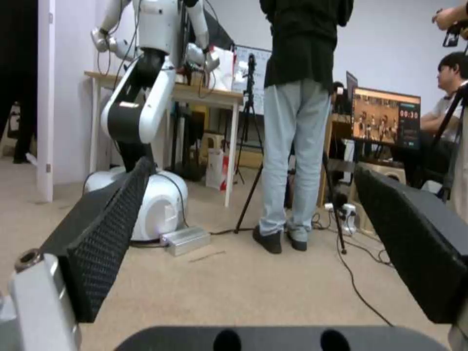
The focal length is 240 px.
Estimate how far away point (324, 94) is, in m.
1.279
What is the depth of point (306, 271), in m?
1.206
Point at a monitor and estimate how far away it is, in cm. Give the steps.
Location: (385, 117)
Opposite edges: (351, 113), (419, 123)
Span in pixels = √((419 − 351)² + (123 − 113)²) = 69 px
Real span ≈ 56.1 cm
Distance = focal length × real span ÷ span in pixels = 240 × 56.1 ÷ 69 = 195.1 cm
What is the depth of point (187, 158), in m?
2.976
